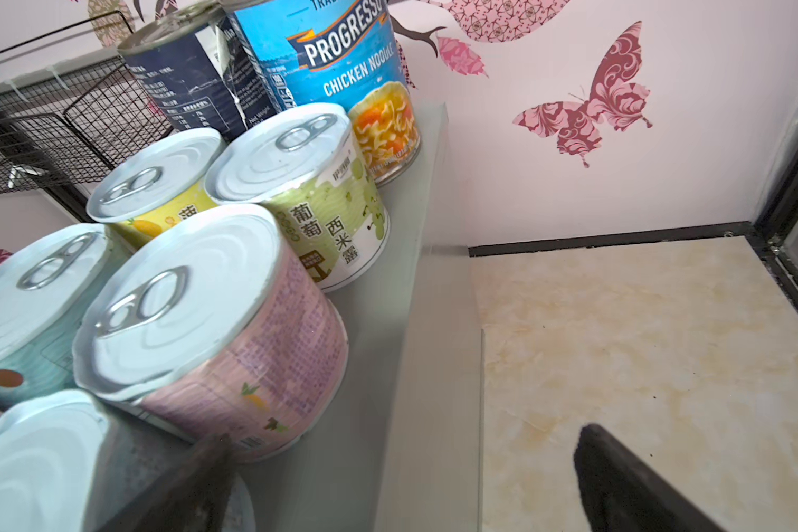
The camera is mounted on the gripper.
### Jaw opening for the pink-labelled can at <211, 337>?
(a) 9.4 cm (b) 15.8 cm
(a) 9.4 cm

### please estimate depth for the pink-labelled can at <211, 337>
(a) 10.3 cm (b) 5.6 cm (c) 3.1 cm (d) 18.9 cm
(a) 10.3 cm

